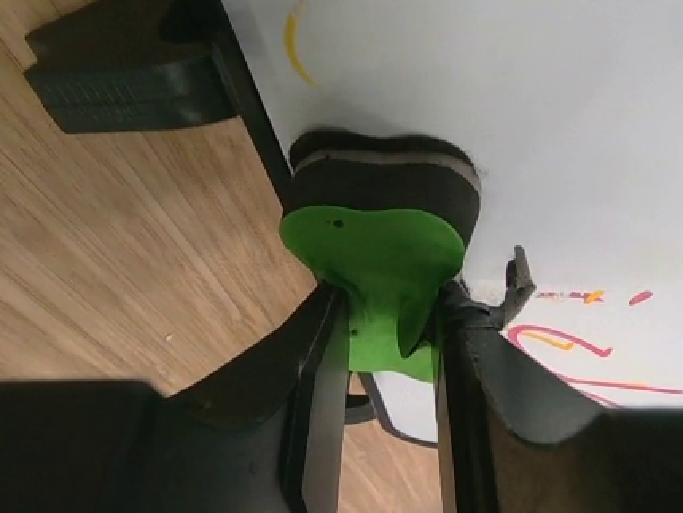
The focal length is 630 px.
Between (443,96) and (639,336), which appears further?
(639,336)

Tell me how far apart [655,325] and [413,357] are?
2.65 inches

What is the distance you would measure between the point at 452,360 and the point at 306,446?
2.7 centimetres

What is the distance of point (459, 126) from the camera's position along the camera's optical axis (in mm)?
111

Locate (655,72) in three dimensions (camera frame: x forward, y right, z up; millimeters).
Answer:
(92, 49, 29)

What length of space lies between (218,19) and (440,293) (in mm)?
66

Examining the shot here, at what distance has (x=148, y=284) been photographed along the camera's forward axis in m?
0.17

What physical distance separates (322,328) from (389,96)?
0.04m

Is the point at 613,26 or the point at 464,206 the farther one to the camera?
the point at 464,206

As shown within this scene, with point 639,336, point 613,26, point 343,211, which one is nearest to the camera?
point 613,26

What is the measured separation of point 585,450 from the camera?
40 mm

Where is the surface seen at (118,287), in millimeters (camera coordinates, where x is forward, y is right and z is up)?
(163, -56, -7)

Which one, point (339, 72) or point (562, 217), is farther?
point (562, 217)

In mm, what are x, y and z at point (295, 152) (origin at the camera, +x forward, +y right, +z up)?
(124, -9, 21)

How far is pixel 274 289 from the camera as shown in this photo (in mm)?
205

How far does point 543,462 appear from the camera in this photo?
46 millimetres

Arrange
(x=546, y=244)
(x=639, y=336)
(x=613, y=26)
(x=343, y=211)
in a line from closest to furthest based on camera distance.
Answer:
(x=613, y=26) → (x=343, y=211) → (x=546, y=244) → (x=639, y=336)

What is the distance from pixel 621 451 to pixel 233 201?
143 millimetres

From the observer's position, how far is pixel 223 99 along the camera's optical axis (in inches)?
3.96

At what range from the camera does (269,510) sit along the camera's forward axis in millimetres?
65

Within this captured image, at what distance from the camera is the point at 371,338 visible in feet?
0.46

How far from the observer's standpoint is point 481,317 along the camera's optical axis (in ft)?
0.36

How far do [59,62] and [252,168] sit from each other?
0.07 meters
